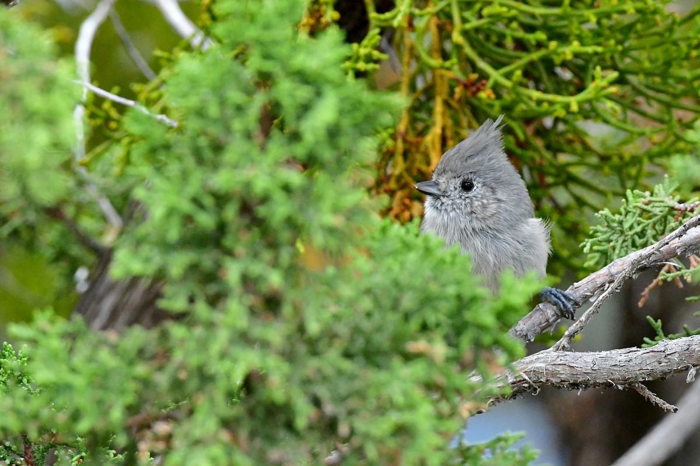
Estimate the distance between the camera and the twig at x=129, y=103. Use a full sentence. Answer: The twig at x=129, y=103 is at a depth of 39.9 cm.
What's the distance to point x=247, y=269 from the camera position? Use a full sentence. Answer: Point x=247, y=269 sits 27.5 cm from the camera.
Quick check: how far is the twig at x=129, y=103 from point x=620, y=90? Use a full sentence. Answer: The segment joining the twig at x=129, y=103 and point x=620, y=90 has a length of 21.9 cm.
quick check: point x=267, y=161 or point x=620, y=90 closer to cam? Use a full sentence. Answer: Comparing point x=267, y=161 and point x=620, y=90, the smaller distance from the camera belongs to point x=267, y=161.
What depth would a depth sensor at the camera report for point x=174, y=388? Use a full sentence. Answer: From the viewpoint of this photo, point x=174, y=388 is 28.2 cm away.
How long would a straight line from point x=247, y=269 to point x=267, y=161 be? Use a full sentence. Answer: The vector from point x=247, y=269 to point x=267, y=161 has a length of 2.9 cm.
